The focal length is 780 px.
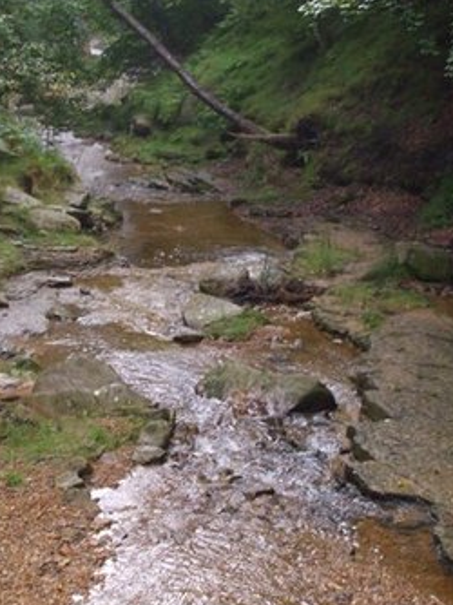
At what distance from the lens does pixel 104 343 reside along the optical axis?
10.4m

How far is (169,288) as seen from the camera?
41.8 ft

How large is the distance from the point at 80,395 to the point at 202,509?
2.39 m

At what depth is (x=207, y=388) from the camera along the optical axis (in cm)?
881

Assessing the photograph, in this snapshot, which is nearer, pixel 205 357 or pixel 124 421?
pixel 124 421

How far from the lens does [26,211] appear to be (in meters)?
15.4

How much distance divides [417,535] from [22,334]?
20.8 feet

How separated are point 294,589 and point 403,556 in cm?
95

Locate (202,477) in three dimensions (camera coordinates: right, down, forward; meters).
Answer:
(-0.22, 1.58, 7.06)

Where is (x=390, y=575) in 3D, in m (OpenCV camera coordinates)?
(1.19, 1.98, 5.71)

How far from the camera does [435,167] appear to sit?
15814 mm

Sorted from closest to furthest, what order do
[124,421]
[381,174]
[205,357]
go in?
[124,421], [205,357], [381,174]

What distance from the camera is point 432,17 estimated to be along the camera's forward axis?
15625 millimetres

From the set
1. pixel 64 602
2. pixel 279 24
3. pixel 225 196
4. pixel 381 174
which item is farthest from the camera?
pixel 279 24

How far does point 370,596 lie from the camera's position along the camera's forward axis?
545 cm

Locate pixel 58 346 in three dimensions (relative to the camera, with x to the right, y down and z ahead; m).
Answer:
(-2.22, 0.59, 10.22)

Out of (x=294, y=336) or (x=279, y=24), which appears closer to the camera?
(x=294, y=336)

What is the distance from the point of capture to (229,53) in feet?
89.4

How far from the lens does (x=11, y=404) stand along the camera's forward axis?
8.29 m

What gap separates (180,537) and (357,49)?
16.8m

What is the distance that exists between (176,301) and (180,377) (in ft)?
9.72

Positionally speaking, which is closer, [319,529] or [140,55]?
[319,529]

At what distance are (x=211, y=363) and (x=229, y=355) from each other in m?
0.35
